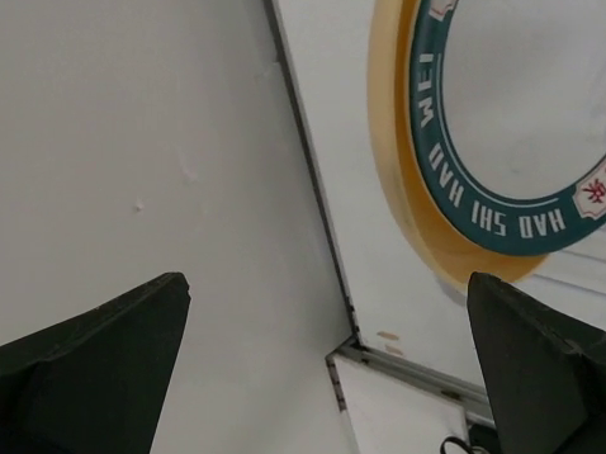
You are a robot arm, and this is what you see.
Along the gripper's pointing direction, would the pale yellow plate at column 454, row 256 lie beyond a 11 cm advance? no
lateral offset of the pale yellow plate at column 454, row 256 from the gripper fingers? It comes to 2.1 in to the right.
